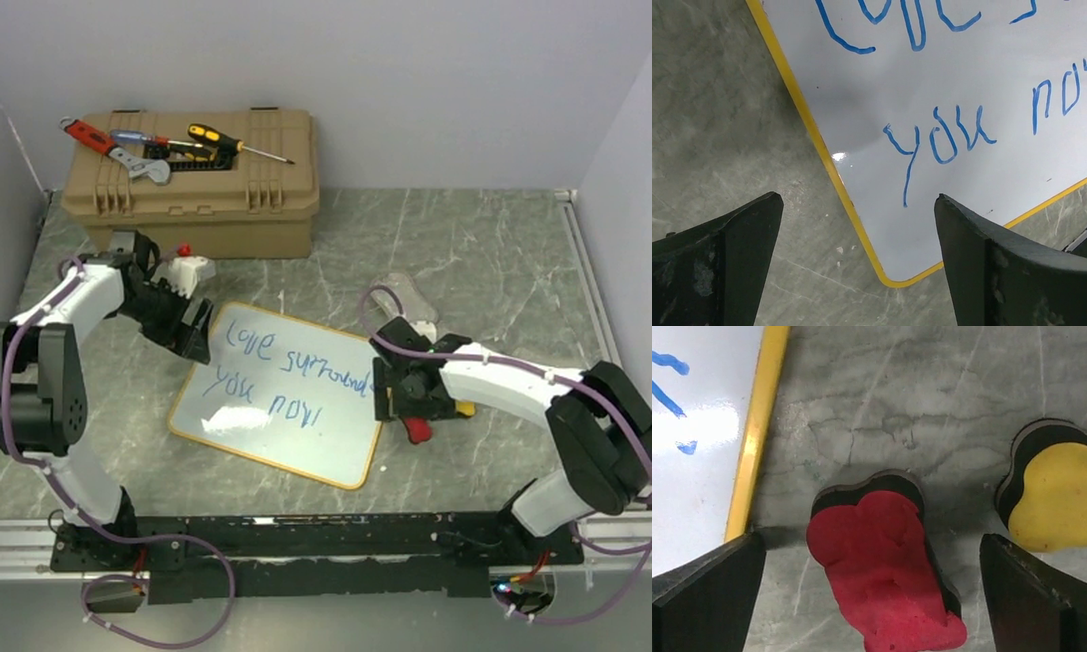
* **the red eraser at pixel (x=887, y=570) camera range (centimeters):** 13
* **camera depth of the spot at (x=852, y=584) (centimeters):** 13
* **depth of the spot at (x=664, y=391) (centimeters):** 12
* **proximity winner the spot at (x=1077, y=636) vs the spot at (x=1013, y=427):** spot at (x=1077, y=636)
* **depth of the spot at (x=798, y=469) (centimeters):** 14
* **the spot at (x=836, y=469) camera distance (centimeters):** 14
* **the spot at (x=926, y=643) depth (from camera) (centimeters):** 14
